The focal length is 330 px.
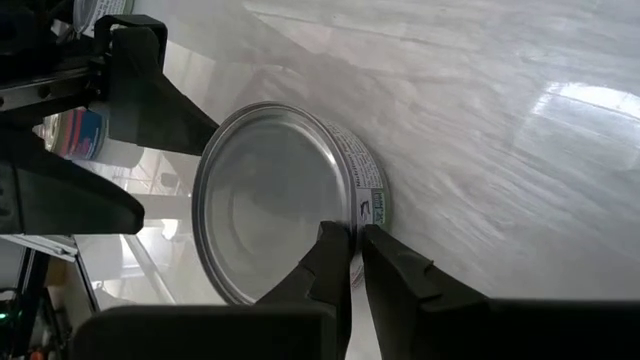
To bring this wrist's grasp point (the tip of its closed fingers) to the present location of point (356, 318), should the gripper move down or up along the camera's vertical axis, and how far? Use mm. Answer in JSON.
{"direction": "down", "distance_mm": 39}

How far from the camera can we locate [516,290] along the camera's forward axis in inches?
4.04

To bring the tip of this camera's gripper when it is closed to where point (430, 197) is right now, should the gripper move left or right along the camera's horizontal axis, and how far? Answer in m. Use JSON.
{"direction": "right", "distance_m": 0.030}

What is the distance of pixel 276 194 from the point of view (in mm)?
135

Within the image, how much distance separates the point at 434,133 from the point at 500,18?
0.148 feet

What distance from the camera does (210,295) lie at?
0.671 feet

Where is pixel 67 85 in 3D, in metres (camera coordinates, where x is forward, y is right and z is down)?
(0.145, -0.118, -0.044)

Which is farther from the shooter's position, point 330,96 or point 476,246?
point 330,96

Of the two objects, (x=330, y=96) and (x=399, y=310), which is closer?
(x=399, y=310)

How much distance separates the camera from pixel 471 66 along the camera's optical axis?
0.383ft

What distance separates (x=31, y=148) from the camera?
0.105 metres

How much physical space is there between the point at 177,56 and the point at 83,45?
0.353 feet

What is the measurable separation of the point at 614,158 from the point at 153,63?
194 millimetres

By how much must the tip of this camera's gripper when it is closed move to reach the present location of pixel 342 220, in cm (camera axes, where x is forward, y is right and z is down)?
(0.3, -0.4, -0.5)

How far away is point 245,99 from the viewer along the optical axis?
7.73 inches

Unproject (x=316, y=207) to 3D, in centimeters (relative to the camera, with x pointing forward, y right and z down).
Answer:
(12.2, -0.3, 1.0)

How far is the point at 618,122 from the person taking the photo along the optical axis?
0.297ft

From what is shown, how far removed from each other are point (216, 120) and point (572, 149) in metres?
0.193

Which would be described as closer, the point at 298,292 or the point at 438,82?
the point at 298,292

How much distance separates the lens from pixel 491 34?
11.3 centimetres

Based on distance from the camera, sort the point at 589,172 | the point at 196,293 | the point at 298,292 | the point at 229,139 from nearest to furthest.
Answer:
the point at 298,292 < the point at 589,172 < the point at 229,139 < the point at 196,293

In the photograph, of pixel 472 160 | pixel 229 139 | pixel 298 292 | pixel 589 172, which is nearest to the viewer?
pixel 298 292

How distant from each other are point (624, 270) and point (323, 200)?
0.297 feet

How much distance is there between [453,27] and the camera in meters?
0.122

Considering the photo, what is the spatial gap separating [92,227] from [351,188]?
9.2 cm

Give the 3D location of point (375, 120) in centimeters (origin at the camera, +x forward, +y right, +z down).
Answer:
(14.0, 2.2, -2.6)

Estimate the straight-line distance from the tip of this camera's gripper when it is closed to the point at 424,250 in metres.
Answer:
0.032
